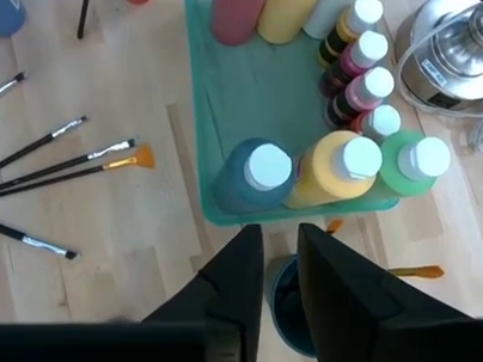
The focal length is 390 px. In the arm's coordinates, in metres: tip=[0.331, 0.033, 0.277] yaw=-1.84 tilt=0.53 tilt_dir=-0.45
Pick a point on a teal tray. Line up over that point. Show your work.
Teal tray: at (257, 98)
Going straight down, the gripper lands at: (232, 240)
Offset right in the picture ≈ 0.025 m
Offset up in the picture ≈ 0.150 m
Picture right, in the arm's axes = (cos(yaw), sin(yaw)) = (cos(-1.84), sin(-1.84)) = (-0.266, -0.964)
Picture up, in the arm's axes = (-sin(yaw), cos(yaw)) = (0.964, -0.266)
Move = offset right · picture right + offset up · picture up = 0.025 · (-0.266, -0.964) + 0.150 · (0.964, -0.266) = (0.138, -0.064) m
Target = tip + move = (0.331, 0.033) + (0.138, -0.064) = (0.469, -0.031) m
Length of the move = √(0.138² + (-0.064)²) = 0.152 m
Lined up before moving (within 0.02 m)? 0.152 ≥ 0.02, so no
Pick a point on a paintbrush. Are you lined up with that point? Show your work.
Paintbrush: at (140, 160)
Going straight down, the gripper lands at: (232, 240)
Offset right in the picture ≈ -0.093 m
Offset up in the picture ≈ 0.078 m
Picture right, in the arm's axes = (cos(yaw), sin(yaw)) = (cos(-1.84), sin(-1.84)) = (-0.266, -0.964)
Picture up, in the arm's axes = (-sin(yaw), cos(yaw)) = (0.964, -0.266)
Move = offset right · picture right + offset up · picture up = -0.093 · (-0.266, -0.964) + 0.078 · (0.964, -0.266) = (0.100, 0.069) m
Target = tip + move = (0.331, 0.033) + (0.100, 0.069) = (0.431, 0.102) m
Length of the move = √(0.100² + 0.069²) = 0.121 m
Lined up (within 0.02 m)? 0.121 ≥ 0.02, so no
